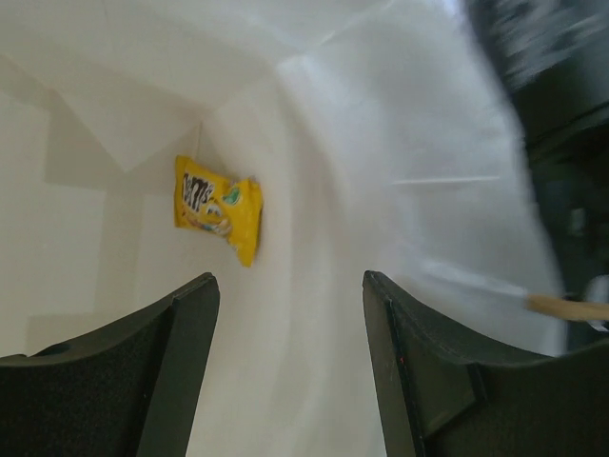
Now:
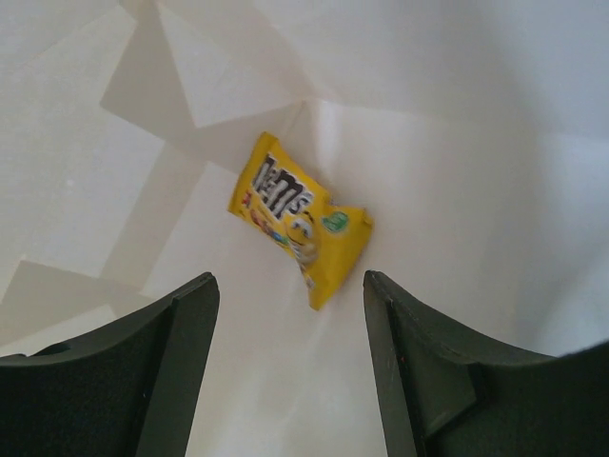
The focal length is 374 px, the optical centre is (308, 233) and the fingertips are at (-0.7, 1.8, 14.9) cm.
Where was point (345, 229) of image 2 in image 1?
[240, 198]
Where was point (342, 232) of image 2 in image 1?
[238, 201]
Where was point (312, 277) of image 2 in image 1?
[234, 242]
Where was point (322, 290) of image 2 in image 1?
[244, 249]
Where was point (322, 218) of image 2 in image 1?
[222, 197]
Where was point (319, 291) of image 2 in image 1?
[243, 251]
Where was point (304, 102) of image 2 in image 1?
[201, 121]
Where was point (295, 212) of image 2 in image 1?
[205, 201]
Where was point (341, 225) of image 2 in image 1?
[236, 196]
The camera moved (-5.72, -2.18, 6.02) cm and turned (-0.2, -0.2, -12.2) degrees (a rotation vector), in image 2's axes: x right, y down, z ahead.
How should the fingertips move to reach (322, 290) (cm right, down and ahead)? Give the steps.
Same point in image 1: (244, 249)
Lens distortion: small
With the camera's turn undone = (244, 249) rotated by (0.2, 0.2, 12.2) degrees = (244, 234)
Shift in x = 244 − 322 = -78 px
Pixels from centre = 244 − 308 = -64 px
Depth = (focal length × move right − pixels from centre × move ahead) ÷ shift = (374 × (-5.72) − (-64) × 6.02) ÷ (-78) = (-2139.28 − (-385.28)) ÷ (-78) = -1754 ÷ (-78) = 22.5 cm
Right of the camera = (x − centre x) × depth ÷ focal length = (322 − 308) × 22.5 ÷ 374 = 0.8 cm
Down from the camera = (y − centre y) × depth ÷ focal length = (290 − 233) × 22.5 ÷ 374 = 3.4 cm
From the fingertips = (right, down, depth) − fingertips = (0.8, 3.4, 22.5) − (-0.7, 1.8, 14.9) = (1.5, 1.6, 7.6) cm
If I closed now, would that point be between the fingertips? no
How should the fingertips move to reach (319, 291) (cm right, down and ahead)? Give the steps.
Same point in image 1: (243, 251)
Lens distortion: small
With the camera's turn undone = (243, 251) rotated by (0.2, 0.2, 12.2) degrees = (242, 236)
Shift in x = 242 − 319 = -77 px
Pixels from centre = 242 − 308 = -66 px
Depth = (focal length × move right − pixels from centre × move ahead) ÷ shift = (374 × (-5.72) − (-66) × 6.02) ÷ (-77) = (-2139.28 − (-397.32)) ÷ (-77) = -1741.96 ÷ (-77) = 22.6 cm
Right of the camera = (x − centre x) × depth ÷ focal length = (319 − 308) × 22.6 ÷ 374 = 0.7 cm
Down from the camera = (y − centre y) × depth ÷ focal length = (291 − 233) × 22.6 ÷ 374 = 3.5 cm
From the fingertips = (right, down, depth) − fingertips = (0.7, 3.5, 22.6) − (-0.7, 1.8, 14.9) = (1.4, 1.7, 7.7) cm
If I closed now, would that point be between the fingertips? no
